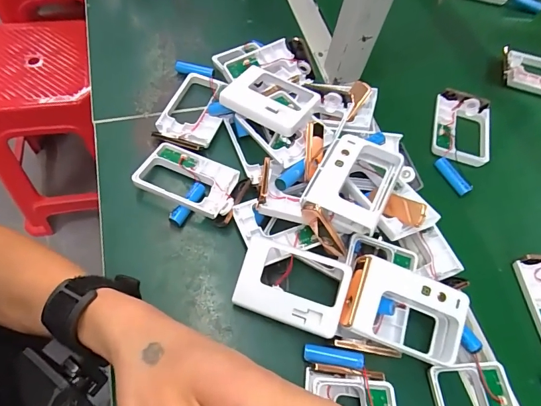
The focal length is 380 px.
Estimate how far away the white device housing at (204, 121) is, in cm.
45.9
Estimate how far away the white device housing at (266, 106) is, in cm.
41.7
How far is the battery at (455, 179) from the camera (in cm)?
44.2
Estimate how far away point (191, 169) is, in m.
0.393
